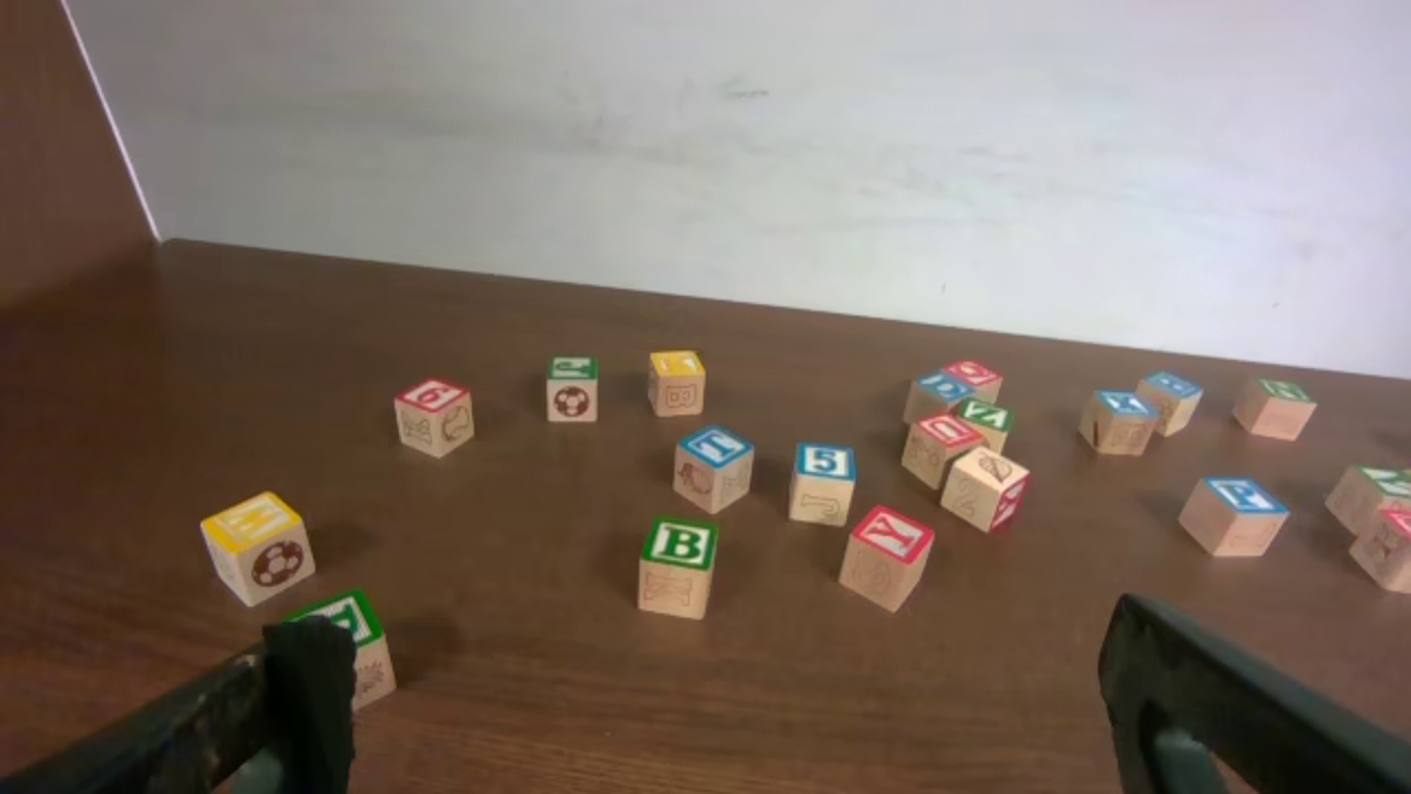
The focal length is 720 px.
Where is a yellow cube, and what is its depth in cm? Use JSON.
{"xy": [256, 545], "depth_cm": 29.7}
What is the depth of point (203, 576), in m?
0.32
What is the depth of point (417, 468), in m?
0.40
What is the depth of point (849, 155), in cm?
55.8
